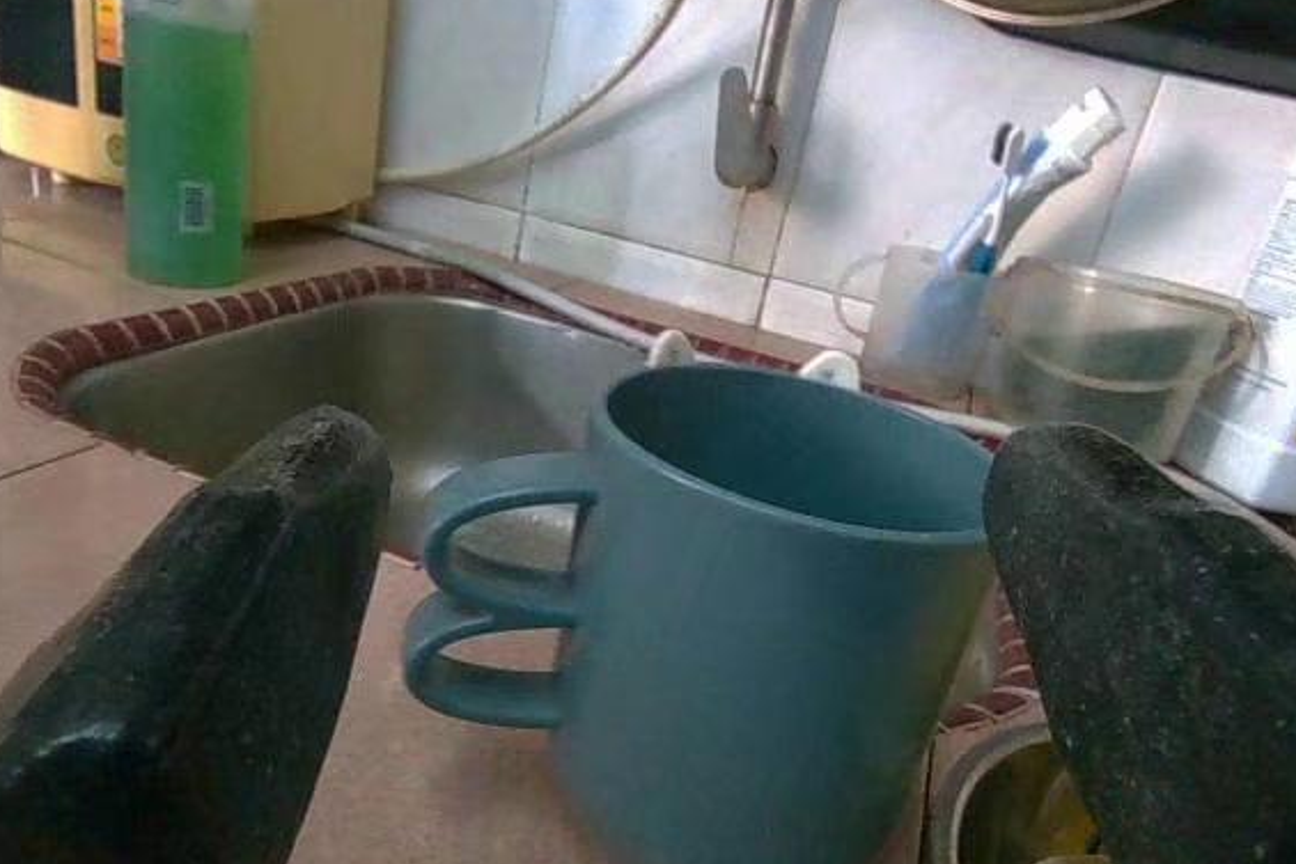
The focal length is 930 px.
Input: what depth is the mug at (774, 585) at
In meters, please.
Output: 0.151 m
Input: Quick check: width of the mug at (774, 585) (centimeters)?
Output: 10.0 cm
